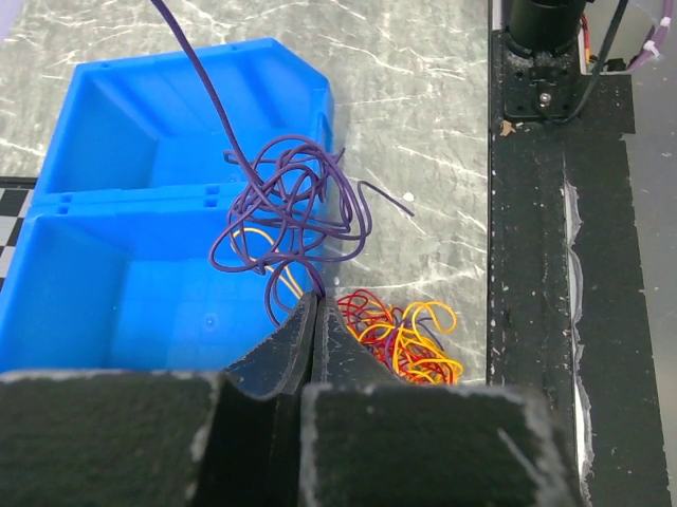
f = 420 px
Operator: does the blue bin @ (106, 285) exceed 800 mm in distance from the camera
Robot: no
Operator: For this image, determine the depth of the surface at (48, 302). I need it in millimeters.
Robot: 348
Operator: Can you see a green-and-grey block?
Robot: no
